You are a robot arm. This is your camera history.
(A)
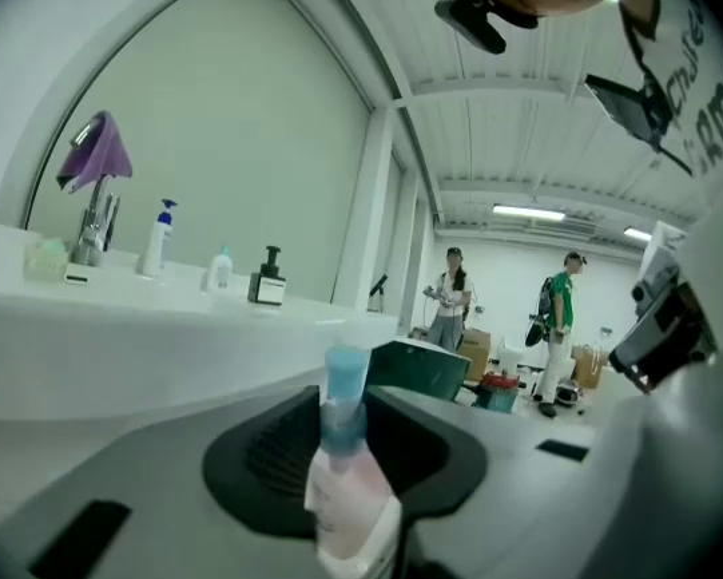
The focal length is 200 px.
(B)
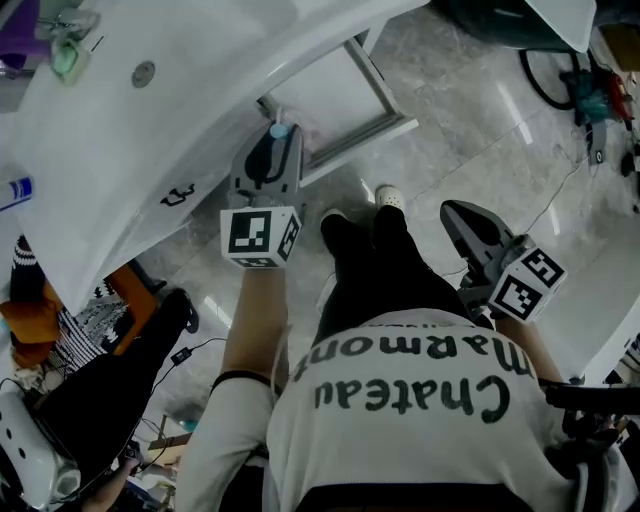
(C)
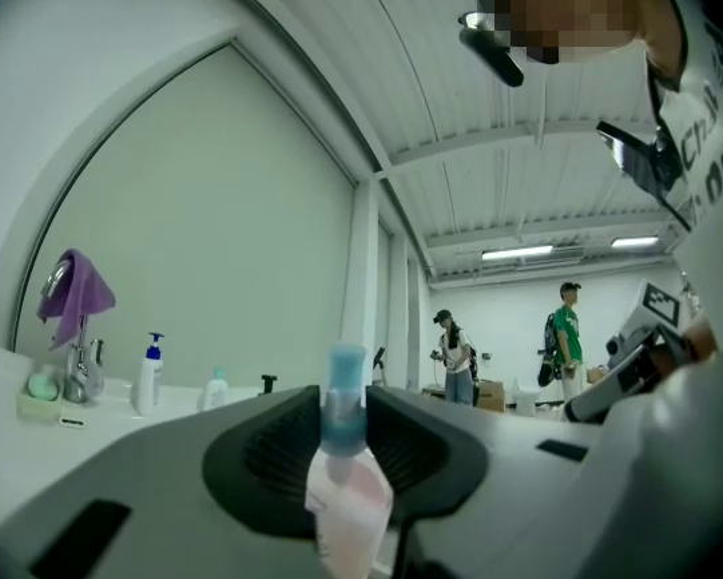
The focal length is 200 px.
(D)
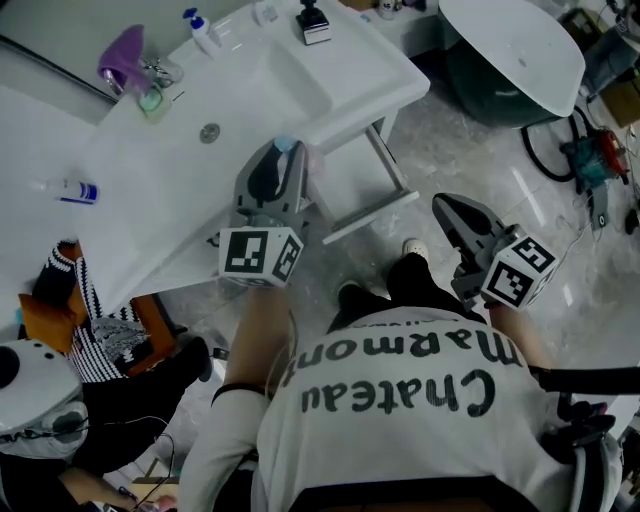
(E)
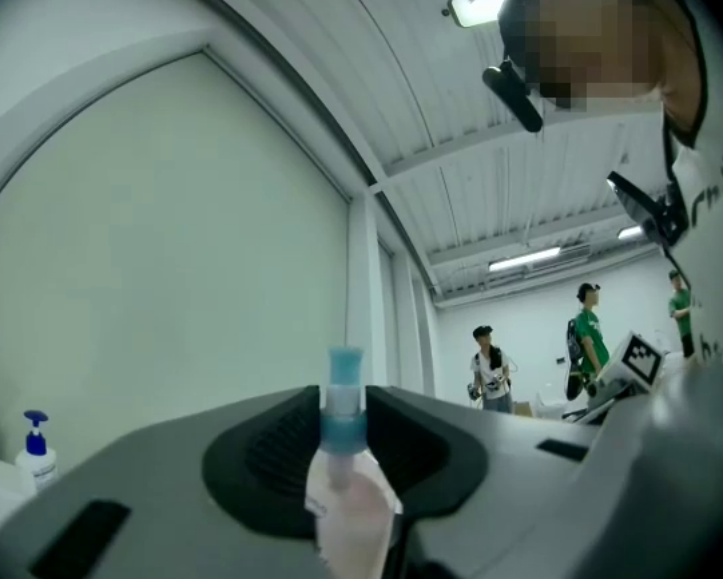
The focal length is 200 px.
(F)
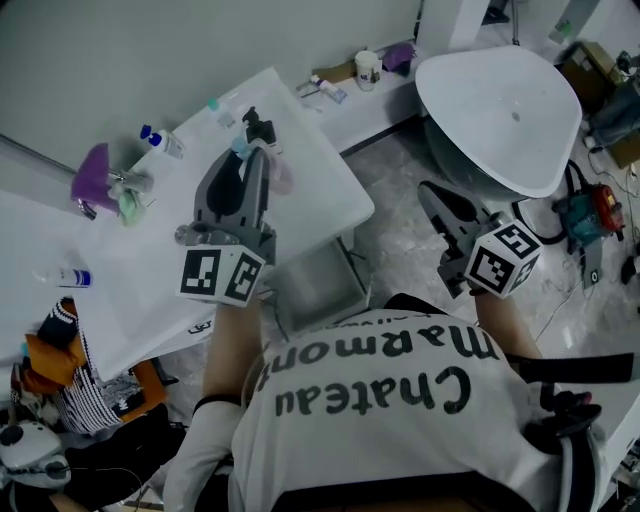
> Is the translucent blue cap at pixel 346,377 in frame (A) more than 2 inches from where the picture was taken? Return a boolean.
True
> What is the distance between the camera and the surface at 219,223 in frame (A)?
The surface at 219,223 in frame (A) is at a depth of 25.3 inches.
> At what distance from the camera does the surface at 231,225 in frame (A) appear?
The camera sees the surface at 231,225 in frame (A) at a depth of 27.2 inches.
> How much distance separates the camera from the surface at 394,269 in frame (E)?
The z-distance from the camera to the surface at 394,269 in frame (E) is 94.4 inches.
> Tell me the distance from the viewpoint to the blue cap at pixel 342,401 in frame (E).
The range from the camera to the blue cap at pixel 342,401 in frame (E) is 3.8 inches.
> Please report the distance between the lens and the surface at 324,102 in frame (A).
Measured from the camera, the surface at 324,102 in frame (A) is 38.9 inches away.
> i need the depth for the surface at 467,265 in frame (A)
The surface at 467,265 in frame (A) sits 156.2 inches from the camera.
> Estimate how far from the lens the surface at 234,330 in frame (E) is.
Looking through the camera, the surface at 234,330 in frame (E) is about 23.3 inches away.
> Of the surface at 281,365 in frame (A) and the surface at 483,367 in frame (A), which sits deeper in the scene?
Comparing the surface at 483,367 in frame (A) and the surface at 281,365 in frame (A), the more distant object is the surface at 483,367 in frame (A).
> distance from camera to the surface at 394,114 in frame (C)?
The surface at 394,114 in frame (C) sits 55.5 inches from the camera.
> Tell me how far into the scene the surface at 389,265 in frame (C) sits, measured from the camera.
Seen from the camera, the surface at 389,265 in frame (C) lies at a depth of 99.2 inches.
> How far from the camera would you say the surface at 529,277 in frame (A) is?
The z-distance from the camera to the surface at 529,277 in frame (A) is 137.8 inches.
